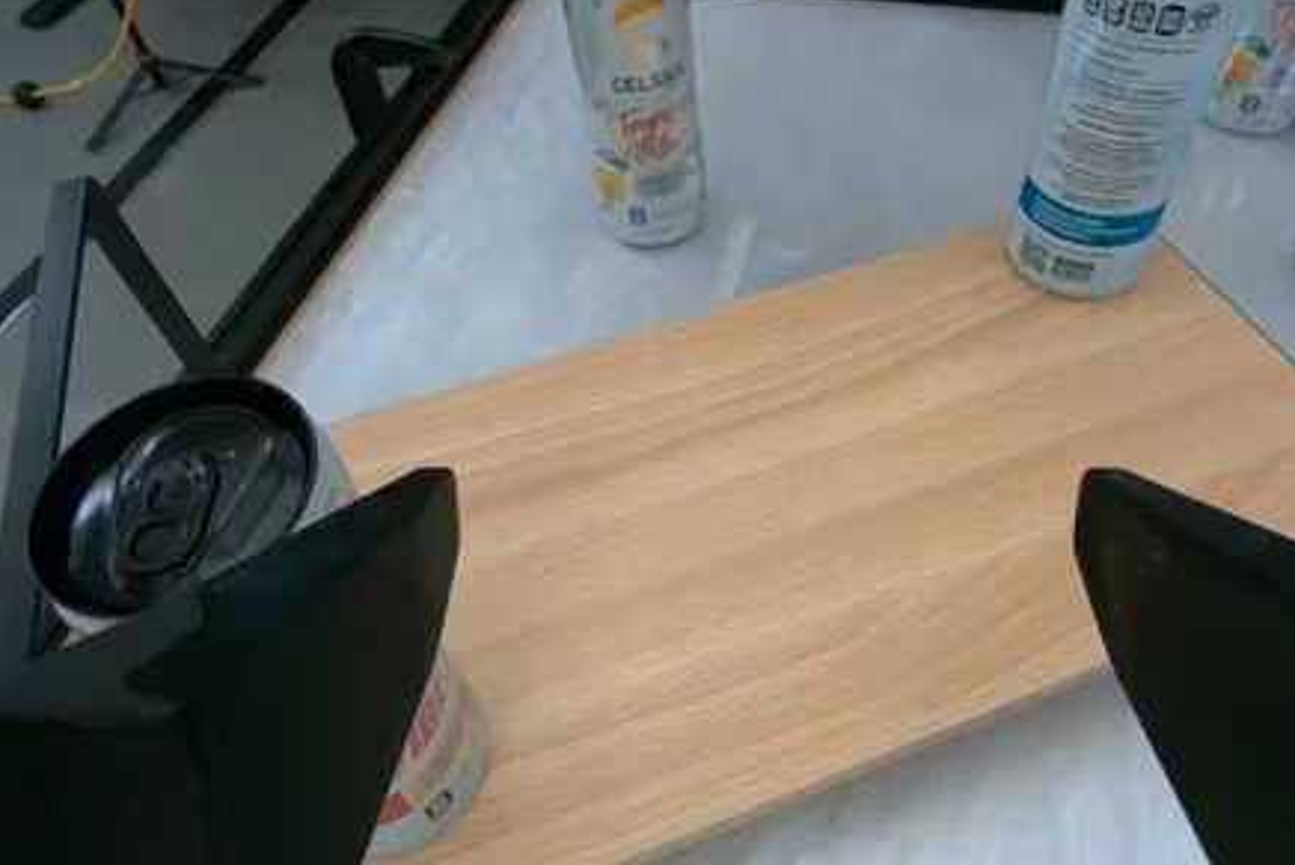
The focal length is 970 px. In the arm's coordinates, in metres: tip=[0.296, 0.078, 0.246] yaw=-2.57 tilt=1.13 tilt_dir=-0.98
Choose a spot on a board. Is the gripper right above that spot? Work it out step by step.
Board: pixel (904, 480)
Going straight down, the gripper lands: below the picture
Offset right in the picture ≈ 0.065 m
Offset up in the picture ≈ 0.152 m
Picture right, in the arm's axes = (cos(yaw), sin(yaw)) = (cos(-2.57), sin(-2.57)) = (-0.841, -0.541)
Picture up, in the arm's axes = (-sin(yaw), cos(yaw)) = (0.541, -0.841)
Move = offset right × picture right + offset up × picture up = 0.065 × (-0.841, -0.541) + 0.152 × (0.541, -0.841) = (0.028, -0.163) m
New position = tip + move = (0.296, 0.078) + (0.028, -0.163) = (0.324, -0.085) m
Distance to move = √(0.028² + (-0.163)²) = 0.165 m
Lined up (within 0.02 m)? 0.165 ≥ 0.02, so no
